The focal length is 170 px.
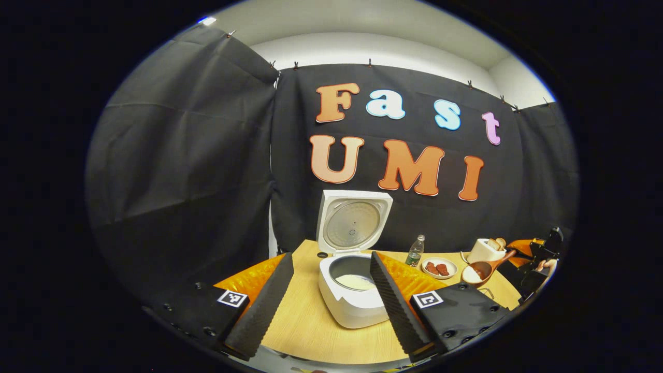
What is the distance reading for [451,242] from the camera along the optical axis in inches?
31.76

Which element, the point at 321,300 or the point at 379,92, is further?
the point at 379,92

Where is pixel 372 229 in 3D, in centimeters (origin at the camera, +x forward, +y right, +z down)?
(53.8, 13.6, 16.0)

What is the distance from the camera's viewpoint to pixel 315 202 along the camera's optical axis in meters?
1.014

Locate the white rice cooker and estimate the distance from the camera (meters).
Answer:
(357,305), 0.264 meters

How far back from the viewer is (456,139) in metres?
0.735

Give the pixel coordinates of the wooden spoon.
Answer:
[489,267]

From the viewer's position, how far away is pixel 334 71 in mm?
841

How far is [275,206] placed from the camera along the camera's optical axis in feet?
3.497

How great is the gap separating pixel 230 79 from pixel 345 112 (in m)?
0.683

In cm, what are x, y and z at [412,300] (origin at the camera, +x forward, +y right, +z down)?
(6.3, 4.4, 7.0)

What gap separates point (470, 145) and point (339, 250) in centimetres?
99.4

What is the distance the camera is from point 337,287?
36.7 cm

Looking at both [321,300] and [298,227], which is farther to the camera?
[298,227]

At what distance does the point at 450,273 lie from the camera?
1.727 feet

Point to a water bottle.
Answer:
[414,252]

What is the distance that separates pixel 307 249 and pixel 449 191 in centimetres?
88.5

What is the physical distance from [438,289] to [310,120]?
3.396 ft

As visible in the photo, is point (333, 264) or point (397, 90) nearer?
point (333, 264)

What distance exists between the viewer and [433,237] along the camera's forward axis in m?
0.836
